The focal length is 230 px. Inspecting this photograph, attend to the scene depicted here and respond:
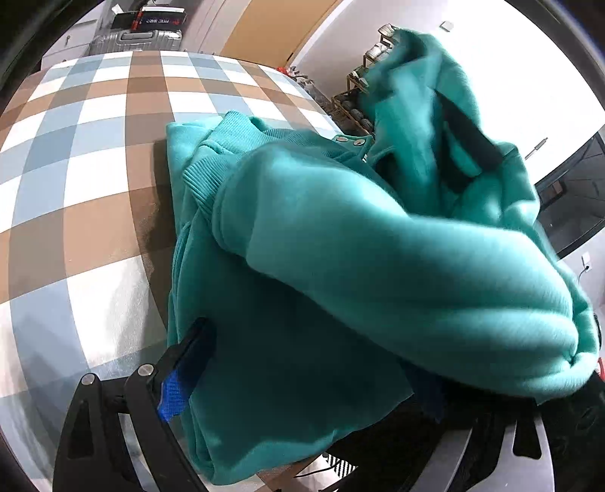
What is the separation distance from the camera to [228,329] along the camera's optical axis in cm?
10.9

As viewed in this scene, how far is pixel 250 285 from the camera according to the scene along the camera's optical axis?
0.112 m

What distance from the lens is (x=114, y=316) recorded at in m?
0.109

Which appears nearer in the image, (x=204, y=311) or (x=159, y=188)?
(x=204, y=311)

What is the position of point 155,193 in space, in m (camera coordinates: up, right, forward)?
(0.053, -0.121, 0.160)

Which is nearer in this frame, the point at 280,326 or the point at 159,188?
the point at 280,326

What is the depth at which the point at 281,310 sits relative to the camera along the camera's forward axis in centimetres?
11.4

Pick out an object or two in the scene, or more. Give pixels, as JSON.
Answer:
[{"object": "large teal sweatshirt", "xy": [310, 265]}, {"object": "checked tablecloth", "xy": [86, 159]}, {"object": "silver suitcase", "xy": [136, 40]}]

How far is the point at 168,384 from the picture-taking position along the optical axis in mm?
61

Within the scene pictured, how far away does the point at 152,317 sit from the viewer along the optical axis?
0.124 meters

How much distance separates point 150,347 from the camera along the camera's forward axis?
0.377 feet

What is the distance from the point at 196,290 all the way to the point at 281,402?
73mm

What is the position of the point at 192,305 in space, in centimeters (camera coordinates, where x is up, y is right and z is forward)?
(-2.4, -5.5, 10.7)

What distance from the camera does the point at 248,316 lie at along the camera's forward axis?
11.2 cm

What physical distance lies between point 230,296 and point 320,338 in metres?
0.049

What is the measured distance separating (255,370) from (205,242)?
69 millimetres

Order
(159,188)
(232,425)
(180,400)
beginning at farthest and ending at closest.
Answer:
(159,188)
(232,425)
(180,400)

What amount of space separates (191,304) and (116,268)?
7.4 cm
